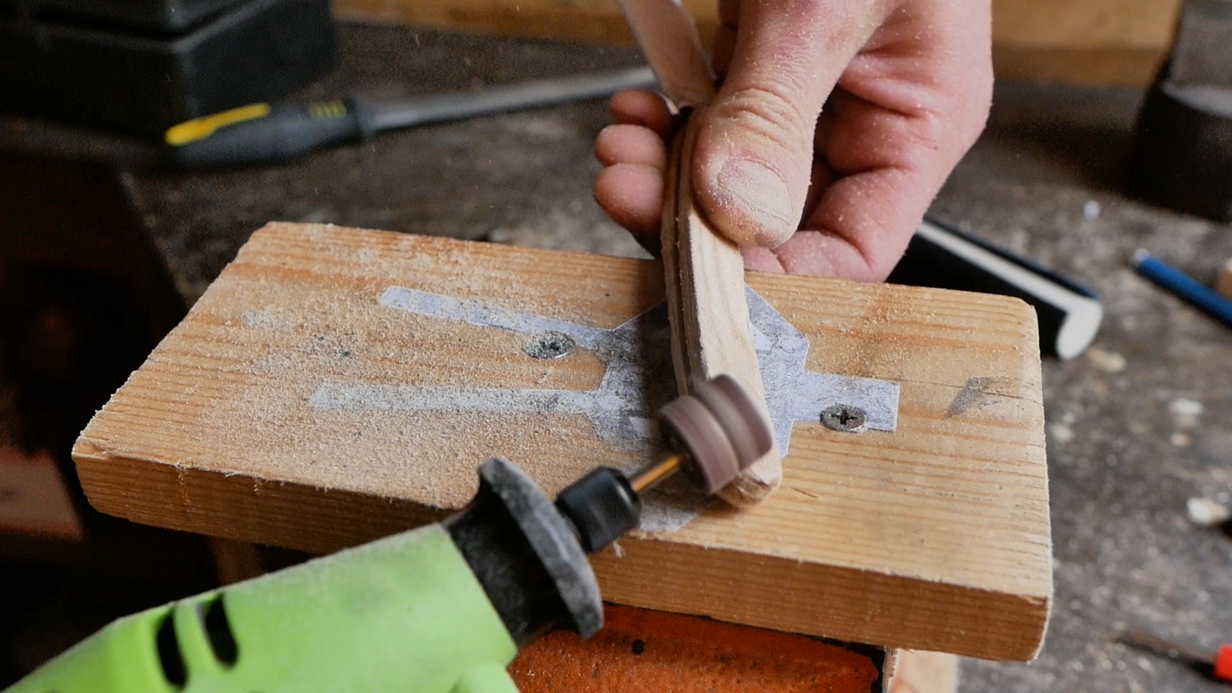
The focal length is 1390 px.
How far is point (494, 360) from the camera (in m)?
0.329
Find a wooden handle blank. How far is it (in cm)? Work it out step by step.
Location: (710, 307)
Opposite edges: (677, 133), (754, 504)
Size in the image = sqrt((754 - 677)^2 + (504 - 133)^2) = 379 px
Real size ≈ 8.9 cm
Distance from the camera = focal length * real size / size in the image = 1390 * 8.9 / 379 = 32.6 cm
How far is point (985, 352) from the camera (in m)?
0.330
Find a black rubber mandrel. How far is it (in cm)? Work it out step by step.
Location: (600, 507)
Opposite edges: (575, 529), (627, 482)
Size in the image = sqrt((627 - 575)^2 + (529 - 482)^2) = 70 px
Real size ≈ 1.3 cm
Distance from the camera = focal length * real size / size in the image = 1390 * 1.3 / 70 = 25.8 cm
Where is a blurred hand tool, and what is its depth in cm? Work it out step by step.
Location: (367, 116)
Opposite edges: (171, 145), (652, 76)
Size in the image = sqrt((652 - 171)^2 + (145 - 76)^2) = 486 px
Real size ≈ 24.4 cm
Distance from the camera = focal length * real size / size in the image = 1390 * 24.4 / 486 = 69.8 cm
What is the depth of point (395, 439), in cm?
30.6
